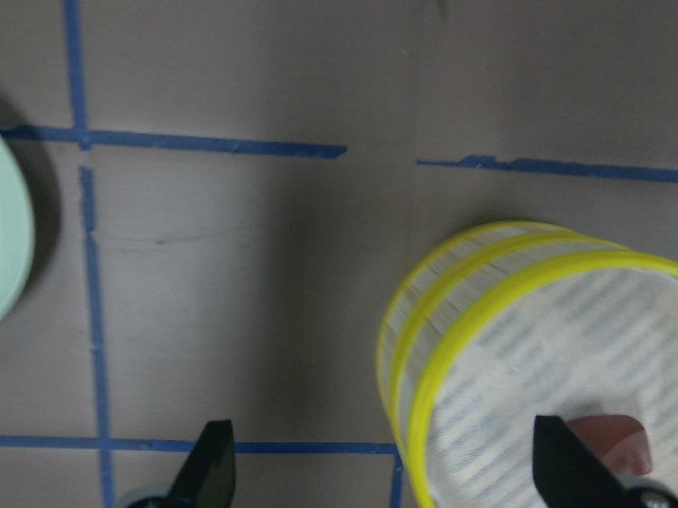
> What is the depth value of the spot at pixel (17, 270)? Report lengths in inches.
15.6 in
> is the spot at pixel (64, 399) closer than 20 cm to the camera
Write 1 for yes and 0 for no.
0
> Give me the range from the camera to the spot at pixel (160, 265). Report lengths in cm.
41.0 cm
